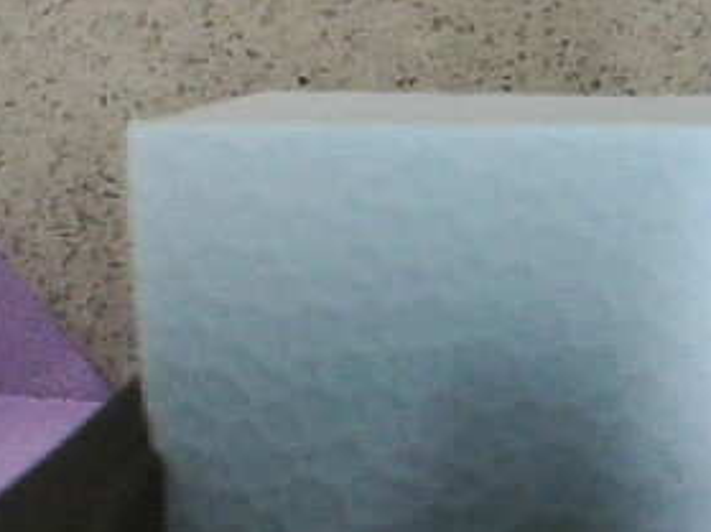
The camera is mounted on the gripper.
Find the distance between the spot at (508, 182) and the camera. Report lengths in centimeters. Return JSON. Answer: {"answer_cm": 9.1}
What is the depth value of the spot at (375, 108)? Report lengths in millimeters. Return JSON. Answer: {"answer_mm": 108}
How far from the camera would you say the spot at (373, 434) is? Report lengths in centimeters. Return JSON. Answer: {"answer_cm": 9.6}
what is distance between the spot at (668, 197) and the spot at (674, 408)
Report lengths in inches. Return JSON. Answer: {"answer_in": 0.6}
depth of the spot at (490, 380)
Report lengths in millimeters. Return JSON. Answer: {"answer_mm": 94}
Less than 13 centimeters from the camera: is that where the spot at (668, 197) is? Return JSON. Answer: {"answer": true}
